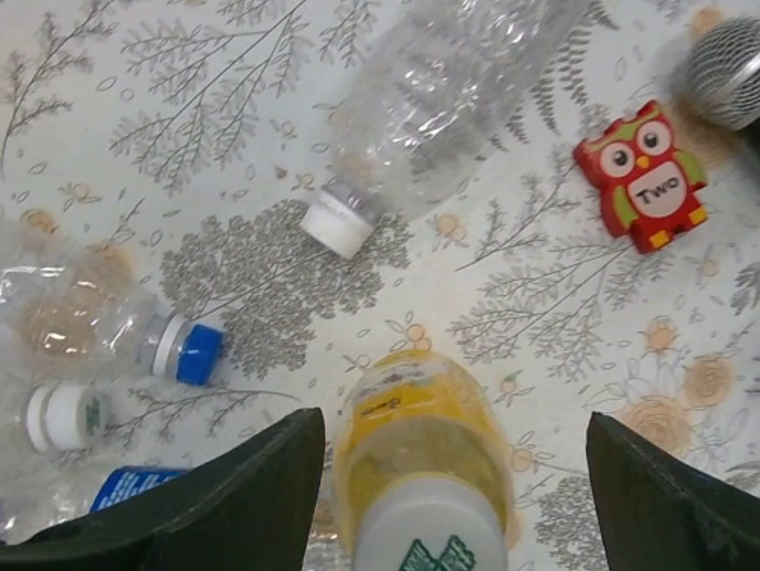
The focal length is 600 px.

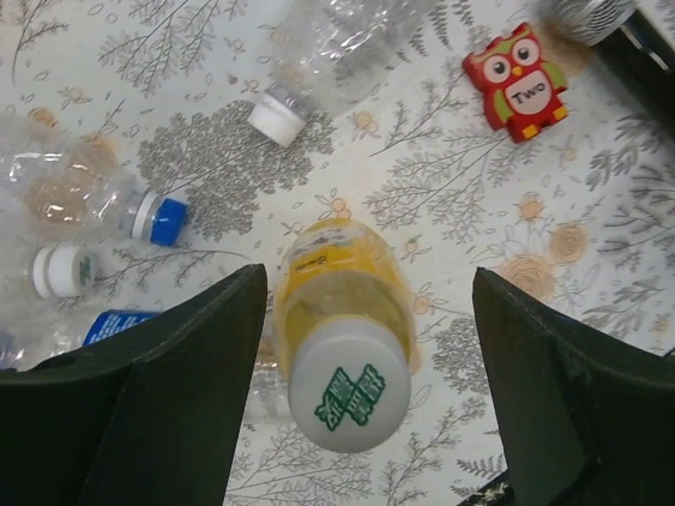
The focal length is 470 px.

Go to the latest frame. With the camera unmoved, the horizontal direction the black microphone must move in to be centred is left.
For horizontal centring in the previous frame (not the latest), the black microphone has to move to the left.
